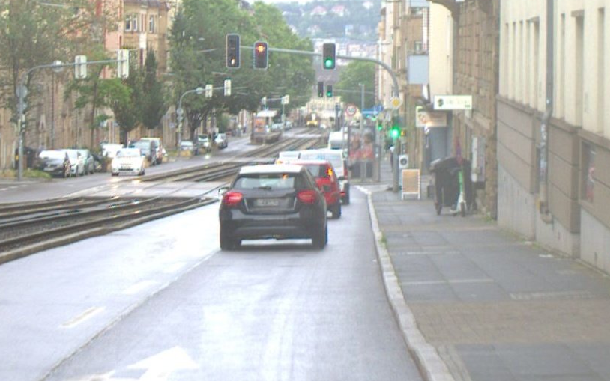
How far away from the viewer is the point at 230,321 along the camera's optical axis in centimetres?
2151

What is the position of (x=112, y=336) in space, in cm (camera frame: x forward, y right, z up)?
(1978, -148, -112)

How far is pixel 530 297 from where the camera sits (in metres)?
23.4

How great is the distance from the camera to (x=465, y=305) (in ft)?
73.5

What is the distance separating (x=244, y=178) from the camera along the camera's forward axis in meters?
45.0

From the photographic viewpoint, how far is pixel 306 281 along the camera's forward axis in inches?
1104

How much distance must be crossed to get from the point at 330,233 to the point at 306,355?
80.9 ft

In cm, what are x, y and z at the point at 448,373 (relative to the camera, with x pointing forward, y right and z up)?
(1637, 91, -115)

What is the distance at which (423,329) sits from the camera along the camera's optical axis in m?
20.8

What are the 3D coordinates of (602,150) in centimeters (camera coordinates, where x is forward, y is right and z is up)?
(3244, 372, 49)

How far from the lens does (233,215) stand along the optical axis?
139ft

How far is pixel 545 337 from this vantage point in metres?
18.3

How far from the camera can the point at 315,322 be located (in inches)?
849
